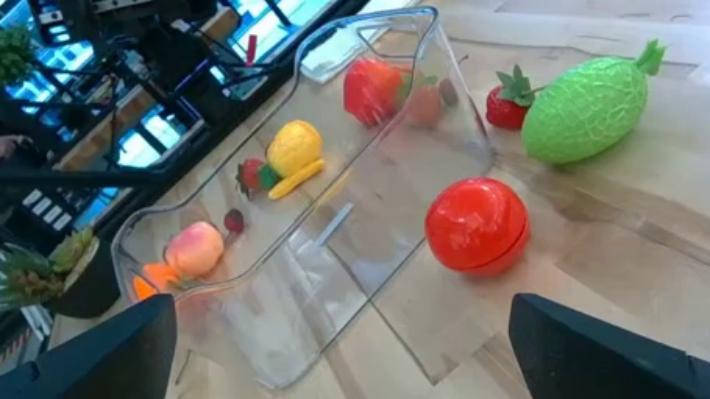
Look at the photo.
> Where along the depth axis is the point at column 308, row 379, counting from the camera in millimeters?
approximately 308 mm
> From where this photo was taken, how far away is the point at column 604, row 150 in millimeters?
approximately 303 mm
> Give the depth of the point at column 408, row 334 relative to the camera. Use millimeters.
approximately 290 mm
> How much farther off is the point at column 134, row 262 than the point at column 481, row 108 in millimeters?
approximately 209 mm
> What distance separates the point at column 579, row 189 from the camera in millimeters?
approximately 294 mm
